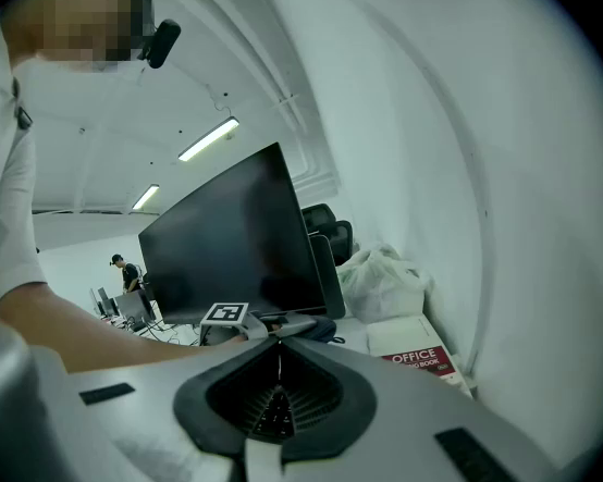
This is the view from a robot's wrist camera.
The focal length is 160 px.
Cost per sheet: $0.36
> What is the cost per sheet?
The cost per sheet is $0.36.
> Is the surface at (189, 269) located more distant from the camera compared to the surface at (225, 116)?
No.
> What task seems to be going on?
Possibly handling something at a desk, but it's unclear.
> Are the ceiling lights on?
Yes, the ceiling lights are on.
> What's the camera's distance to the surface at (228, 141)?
Around 2917 mm.
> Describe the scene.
This is a tilted, wide-angle view of a white-walled office, with a gripper at the bottom and a large dark screen in the middle. A person in a light shirt is close by on the left, and someone in a dark top and cap stands farther back. A plastic bag and a box with a red label sit near the wall on the right.
